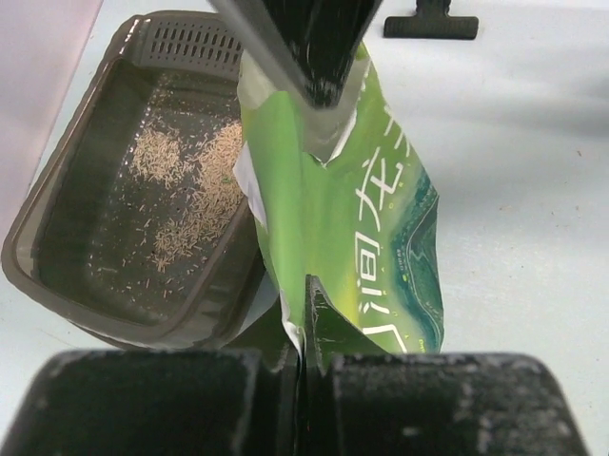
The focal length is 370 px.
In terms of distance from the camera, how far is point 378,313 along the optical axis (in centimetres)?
20.1

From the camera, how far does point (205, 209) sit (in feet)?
1.420

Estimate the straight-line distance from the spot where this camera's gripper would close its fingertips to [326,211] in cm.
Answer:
3.1

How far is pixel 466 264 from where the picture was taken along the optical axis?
365mm

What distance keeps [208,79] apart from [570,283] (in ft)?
1.406

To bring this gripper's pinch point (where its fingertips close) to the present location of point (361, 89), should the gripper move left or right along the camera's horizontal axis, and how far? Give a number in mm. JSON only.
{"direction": "right", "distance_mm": 26}

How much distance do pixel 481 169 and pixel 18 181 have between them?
1.906ft

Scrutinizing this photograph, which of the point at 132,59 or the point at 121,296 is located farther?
the point at 121,296

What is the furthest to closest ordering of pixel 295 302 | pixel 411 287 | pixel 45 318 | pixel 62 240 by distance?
pixel 45 318 > pixel 62 240 > pixel 411 287 > pixel 295 302

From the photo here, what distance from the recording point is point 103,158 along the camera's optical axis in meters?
0.438

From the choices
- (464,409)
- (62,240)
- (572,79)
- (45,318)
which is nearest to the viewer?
(464,409)

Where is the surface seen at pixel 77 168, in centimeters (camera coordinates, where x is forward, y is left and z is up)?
(40.6, 25.4, 6.9)

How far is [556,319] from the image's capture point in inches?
13.34

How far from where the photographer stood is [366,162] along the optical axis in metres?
0.193

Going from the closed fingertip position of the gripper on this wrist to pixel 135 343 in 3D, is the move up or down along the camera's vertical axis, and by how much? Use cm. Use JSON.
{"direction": "down", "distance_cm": 7.8}

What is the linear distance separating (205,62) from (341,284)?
32.6 cm

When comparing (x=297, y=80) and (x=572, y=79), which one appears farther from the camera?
(x=572, y=79)

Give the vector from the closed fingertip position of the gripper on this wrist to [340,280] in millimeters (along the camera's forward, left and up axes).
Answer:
(20, -17, -5)

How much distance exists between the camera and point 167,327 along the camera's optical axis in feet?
0.973

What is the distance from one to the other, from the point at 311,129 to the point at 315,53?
29mm

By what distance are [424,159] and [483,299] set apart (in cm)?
15.5

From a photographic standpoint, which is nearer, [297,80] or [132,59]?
[297,80]

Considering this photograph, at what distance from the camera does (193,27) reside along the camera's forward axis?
0.394 m

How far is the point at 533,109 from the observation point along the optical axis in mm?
379

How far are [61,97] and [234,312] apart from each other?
1.405ft

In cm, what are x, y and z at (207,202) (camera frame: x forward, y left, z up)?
(43.4, 11.7, 3.3)

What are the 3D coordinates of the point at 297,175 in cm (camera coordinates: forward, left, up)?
(11.5, 0.3, 1.7)
